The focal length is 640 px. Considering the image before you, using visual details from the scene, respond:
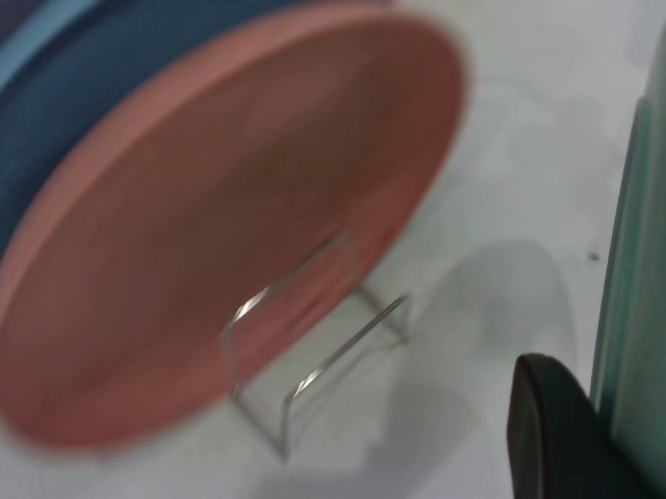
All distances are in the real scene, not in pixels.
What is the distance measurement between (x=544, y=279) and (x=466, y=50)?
0.115 metres

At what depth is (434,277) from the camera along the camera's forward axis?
261 millimetres

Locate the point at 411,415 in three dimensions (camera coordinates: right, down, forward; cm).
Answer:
(2.7, 6.1, 24.4)

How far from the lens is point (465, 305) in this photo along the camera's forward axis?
25.6cm

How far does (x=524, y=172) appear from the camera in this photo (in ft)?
0.895

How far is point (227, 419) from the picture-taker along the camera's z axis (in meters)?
0.249

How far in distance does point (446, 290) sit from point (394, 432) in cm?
6.0

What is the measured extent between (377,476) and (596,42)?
0.212m

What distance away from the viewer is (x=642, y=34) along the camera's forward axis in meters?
0.289

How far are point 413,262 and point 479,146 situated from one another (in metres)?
0.061

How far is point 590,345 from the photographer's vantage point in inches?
9.72

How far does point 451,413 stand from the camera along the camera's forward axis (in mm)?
243

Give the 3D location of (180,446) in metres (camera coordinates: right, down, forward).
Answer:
(-0.062, 0.073, 0.247)

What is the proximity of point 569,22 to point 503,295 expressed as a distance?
0.135 m

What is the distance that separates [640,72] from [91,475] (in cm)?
28.3

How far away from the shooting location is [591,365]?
0.802ft

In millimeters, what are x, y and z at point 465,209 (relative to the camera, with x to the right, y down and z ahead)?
(53, -20, 270)

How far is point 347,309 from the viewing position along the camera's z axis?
25.8 cm
